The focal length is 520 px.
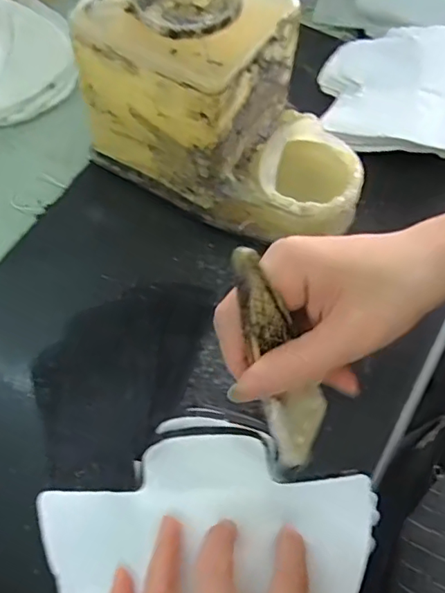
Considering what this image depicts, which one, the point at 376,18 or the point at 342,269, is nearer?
the point at 342,269

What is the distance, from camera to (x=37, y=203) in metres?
0.440

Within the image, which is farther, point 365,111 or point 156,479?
point 365,111

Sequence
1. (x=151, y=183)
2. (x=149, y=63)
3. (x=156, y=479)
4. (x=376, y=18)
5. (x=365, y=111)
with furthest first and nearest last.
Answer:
(x=376, y=18) > (x=365, y=111) > (x=151, y=183) > (x=149, y=63) > (x=156, y=479)

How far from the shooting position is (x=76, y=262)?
1.252 ft

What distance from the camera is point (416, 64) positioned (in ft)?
1.545

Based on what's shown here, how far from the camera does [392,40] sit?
501 mm

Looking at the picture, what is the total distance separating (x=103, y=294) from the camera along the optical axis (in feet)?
1.199

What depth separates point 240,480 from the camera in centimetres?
28.5

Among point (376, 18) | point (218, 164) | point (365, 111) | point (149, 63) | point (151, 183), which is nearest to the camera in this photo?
point (149, 63)

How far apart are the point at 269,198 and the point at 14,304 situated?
195 mm

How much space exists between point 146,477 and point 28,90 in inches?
15.23

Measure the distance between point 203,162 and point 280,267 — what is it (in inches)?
6.07

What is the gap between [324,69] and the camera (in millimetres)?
490

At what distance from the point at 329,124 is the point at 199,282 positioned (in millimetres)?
181

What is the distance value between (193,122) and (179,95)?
1.7cm

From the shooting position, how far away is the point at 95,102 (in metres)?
0.368

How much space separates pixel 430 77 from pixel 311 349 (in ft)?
1.137

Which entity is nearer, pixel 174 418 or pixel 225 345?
pixel 225 345

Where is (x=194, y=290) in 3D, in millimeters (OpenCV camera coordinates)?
(-21, -4, 371)

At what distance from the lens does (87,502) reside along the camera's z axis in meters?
0.273

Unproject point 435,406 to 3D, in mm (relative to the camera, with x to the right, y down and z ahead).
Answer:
(170, 89, 421)

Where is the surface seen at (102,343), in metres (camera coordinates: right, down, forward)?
(-0.080, 0.032, 0.336)
